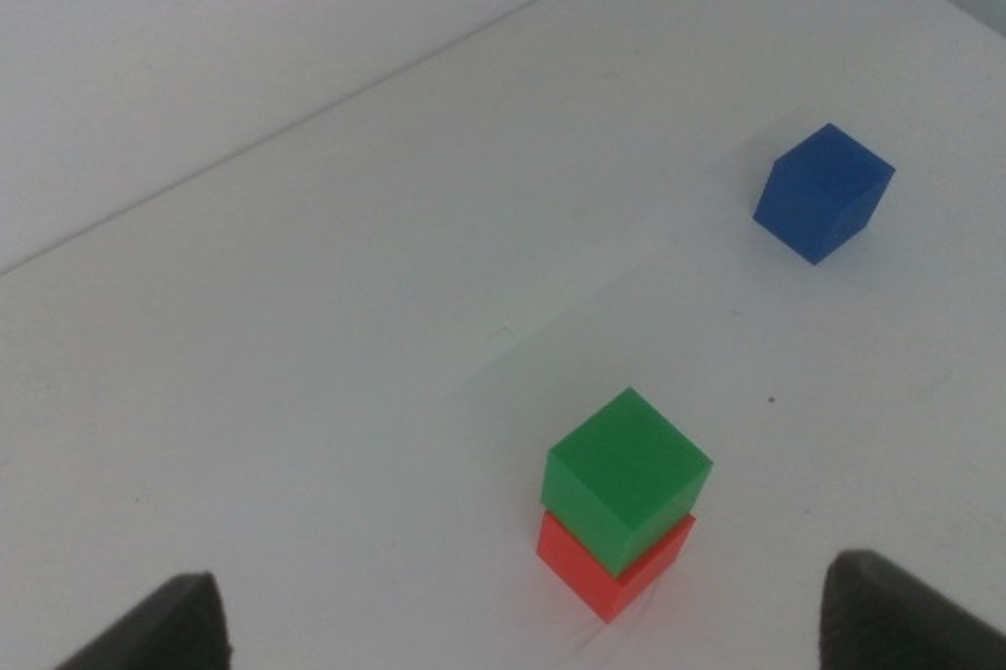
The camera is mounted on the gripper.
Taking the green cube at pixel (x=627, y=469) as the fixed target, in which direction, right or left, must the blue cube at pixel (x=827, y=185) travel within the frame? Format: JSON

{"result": "left"}

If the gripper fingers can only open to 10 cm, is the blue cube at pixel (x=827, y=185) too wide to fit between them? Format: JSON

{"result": false}

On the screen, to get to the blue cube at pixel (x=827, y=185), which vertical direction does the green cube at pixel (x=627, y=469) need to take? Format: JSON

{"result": "up"}

